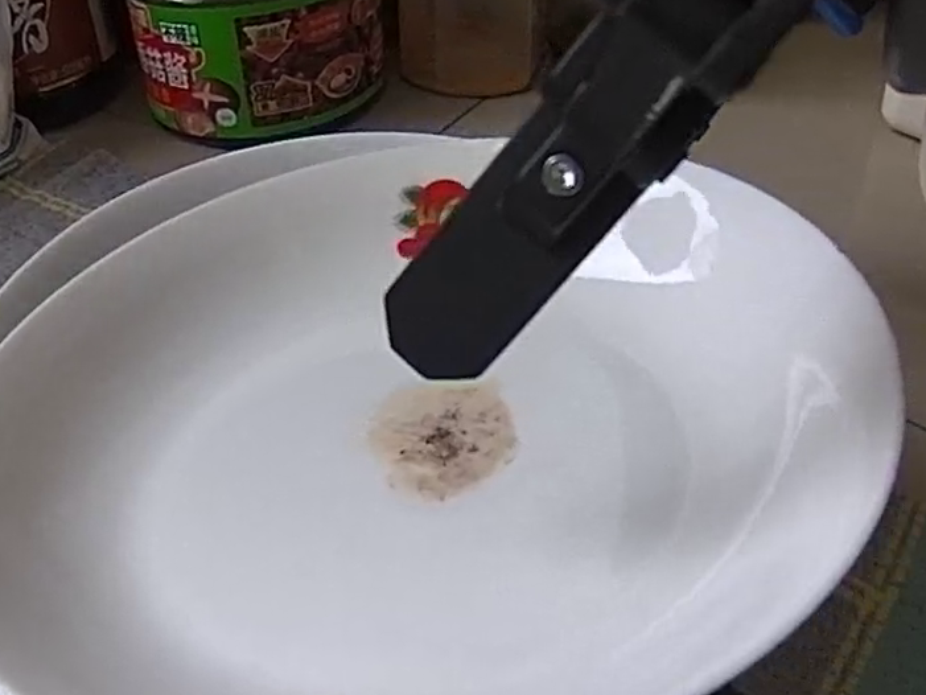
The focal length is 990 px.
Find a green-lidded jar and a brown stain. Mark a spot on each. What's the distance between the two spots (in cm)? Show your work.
Green-lidded jar: pixel (256, 9), depth: about 31.0 cm
Brown stain: pixel (440, 439), depth: about 18.7 cm
Difference across the image: about 14.9 cm
Depth difference = 31.0 - 18.7 = 12.3 cm
Distance = sqrt(difference across the image^2 + depth difference^2) = sqrt(14.9^2 + 12.3^2) = 19.3 cm
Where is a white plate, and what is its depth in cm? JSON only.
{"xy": [169, 541], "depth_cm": 17.2}
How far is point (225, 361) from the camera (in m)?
0.204
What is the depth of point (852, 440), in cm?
13.0
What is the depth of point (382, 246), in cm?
21.8
